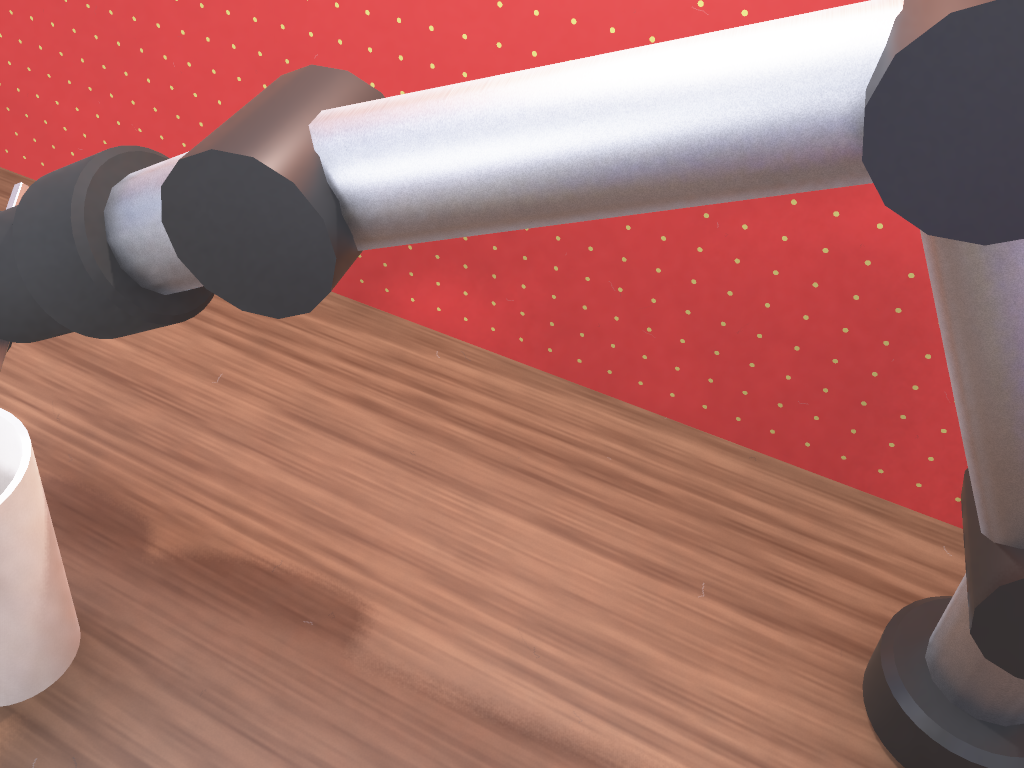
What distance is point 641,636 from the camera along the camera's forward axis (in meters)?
0.43

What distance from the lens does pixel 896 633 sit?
394 millimetres

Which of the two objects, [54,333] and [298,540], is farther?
[298,540]

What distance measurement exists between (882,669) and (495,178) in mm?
260

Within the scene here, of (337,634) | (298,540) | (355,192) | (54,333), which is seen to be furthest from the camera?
(298,540)

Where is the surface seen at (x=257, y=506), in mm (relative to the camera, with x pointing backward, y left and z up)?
(-482, 129, -62)

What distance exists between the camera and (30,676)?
0.39 m

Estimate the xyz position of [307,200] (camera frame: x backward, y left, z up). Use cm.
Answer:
(-28.2, 6.1, 5.5)

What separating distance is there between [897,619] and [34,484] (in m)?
0.35

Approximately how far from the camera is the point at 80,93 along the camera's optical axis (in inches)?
24.88

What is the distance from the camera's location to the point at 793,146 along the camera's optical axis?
0.24 m

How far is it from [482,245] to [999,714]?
33.5cm

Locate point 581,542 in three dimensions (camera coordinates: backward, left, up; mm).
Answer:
(-471, -34, -79)

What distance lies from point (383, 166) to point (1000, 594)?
9.42 inches

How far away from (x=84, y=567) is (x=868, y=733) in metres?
0.36

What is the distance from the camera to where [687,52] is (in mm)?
253

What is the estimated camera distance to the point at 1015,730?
36.3cm

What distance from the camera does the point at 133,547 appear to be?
1.509ft

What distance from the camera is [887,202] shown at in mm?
237

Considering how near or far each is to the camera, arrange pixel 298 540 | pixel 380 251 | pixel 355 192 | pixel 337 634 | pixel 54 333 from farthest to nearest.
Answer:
1. pixel 380 251
2. pixel 298 540
3. pixel 337 634
4. pixel 54 333
5. pixel 355 192

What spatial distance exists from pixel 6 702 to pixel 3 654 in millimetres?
36

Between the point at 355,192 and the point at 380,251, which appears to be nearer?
the point at 355,192

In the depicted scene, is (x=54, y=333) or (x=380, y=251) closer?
(x=54, y=333)
